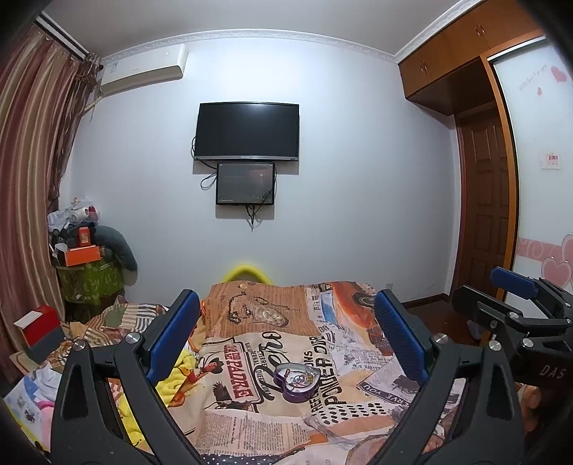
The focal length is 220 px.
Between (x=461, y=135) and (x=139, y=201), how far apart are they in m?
3.049

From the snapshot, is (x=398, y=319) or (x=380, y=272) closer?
(x=398, y=319)

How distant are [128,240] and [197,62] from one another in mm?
1577

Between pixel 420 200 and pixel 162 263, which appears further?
pixel 420 200

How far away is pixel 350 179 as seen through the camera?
1627mm

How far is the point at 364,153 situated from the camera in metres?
1.623

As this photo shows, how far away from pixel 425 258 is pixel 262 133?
184.5 cm

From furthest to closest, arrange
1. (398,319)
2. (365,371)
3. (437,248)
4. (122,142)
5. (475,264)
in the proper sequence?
(437,248) → (475,264) → (122,142) → (365,371) → (398,319)

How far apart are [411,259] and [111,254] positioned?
2.493 meters

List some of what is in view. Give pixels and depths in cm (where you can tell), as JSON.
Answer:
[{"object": "orange box", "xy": [82, 256]}, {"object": "smaller screen", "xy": [245, 183], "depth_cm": 144.3}, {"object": "red box", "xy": [41, 326]}, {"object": "purple heart-shaped tin", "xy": [296, 382], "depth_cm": 38.1}, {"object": "wall-mounted TV", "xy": [247, 131], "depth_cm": 140.3}]

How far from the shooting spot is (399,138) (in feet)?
5.433

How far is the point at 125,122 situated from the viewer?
4.276ft

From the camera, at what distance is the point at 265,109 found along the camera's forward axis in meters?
1.403

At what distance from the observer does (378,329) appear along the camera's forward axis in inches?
27.96

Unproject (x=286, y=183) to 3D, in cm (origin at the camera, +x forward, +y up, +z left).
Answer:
(156.0, 33.8, 0.6)

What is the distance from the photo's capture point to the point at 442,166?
1763 mm

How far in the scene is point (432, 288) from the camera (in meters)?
1.908

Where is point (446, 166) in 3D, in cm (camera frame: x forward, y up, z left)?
(177.5, 66.3, -165.7)
